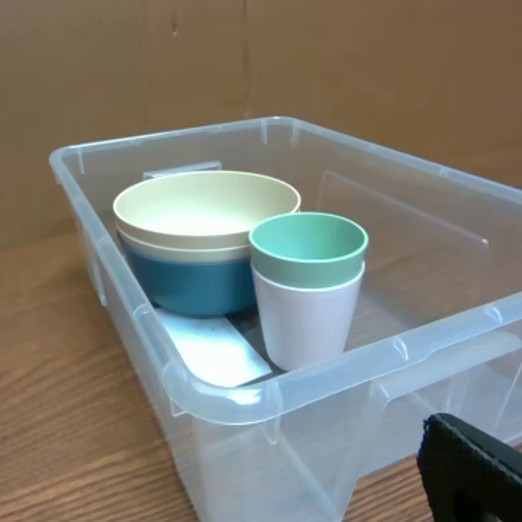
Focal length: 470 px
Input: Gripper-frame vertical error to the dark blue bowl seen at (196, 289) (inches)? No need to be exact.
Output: down 5
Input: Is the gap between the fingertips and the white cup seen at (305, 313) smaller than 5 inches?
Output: no
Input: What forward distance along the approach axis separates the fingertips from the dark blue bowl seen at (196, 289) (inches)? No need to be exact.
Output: 10
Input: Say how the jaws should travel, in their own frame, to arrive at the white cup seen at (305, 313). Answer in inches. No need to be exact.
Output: right 3, down 4, forward 7
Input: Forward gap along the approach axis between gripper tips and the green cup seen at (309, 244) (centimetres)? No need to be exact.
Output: 24
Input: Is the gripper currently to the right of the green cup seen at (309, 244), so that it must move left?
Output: no
